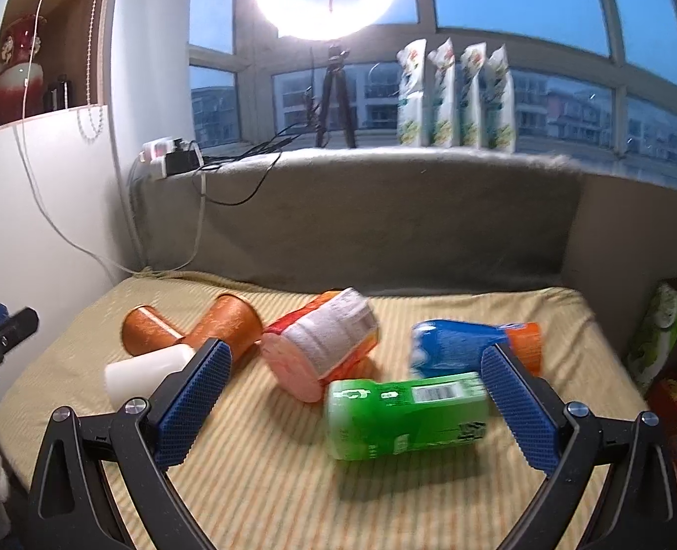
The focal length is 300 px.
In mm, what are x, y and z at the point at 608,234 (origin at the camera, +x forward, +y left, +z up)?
(349, -439, 57)

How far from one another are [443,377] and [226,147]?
1.111m

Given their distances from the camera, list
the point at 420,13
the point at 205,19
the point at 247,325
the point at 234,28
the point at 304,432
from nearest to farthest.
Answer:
1. the point at 304,432
2. the point at 247,325
3. the point at 205,19
4. the point at 420,13
5. the point at 234,28

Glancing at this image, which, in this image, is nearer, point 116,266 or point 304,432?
point 304,432

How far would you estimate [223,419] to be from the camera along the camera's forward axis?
25.3 centimetres

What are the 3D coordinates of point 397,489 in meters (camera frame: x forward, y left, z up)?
(0.180, -0.040, -0.159)

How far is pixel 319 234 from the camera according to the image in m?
0.459

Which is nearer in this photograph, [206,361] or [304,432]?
[206,361]

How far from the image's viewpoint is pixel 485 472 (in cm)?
17.8

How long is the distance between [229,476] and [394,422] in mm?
142

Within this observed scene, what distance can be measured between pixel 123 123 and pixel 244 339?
1.907 ft

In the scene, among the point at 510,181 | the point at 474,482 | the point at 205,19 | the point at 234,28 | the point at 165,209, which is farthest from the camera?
the point at 234,28

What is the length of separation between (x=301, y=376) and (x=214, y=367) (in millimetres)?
166

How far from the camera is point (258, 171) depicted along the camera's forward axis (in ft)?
1.432

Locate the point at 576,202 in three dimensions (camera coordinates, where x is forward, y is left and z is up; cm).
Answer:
(34.5, -35.6, 10.3)

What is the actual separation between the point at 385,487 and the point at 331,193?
0.372m

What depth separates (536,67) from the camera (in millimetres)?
780

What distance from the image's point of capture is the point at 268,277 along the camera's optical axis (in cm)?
50.2

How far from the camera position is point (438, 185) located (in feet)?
1.286

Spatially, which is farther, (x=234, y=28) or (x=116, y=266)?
(x=234, y=28)

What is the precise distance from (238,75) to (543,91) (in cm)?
122.6

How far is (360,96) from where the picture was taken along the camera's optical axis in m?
1.042

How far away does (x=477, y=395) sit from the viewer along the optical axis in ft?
0.618
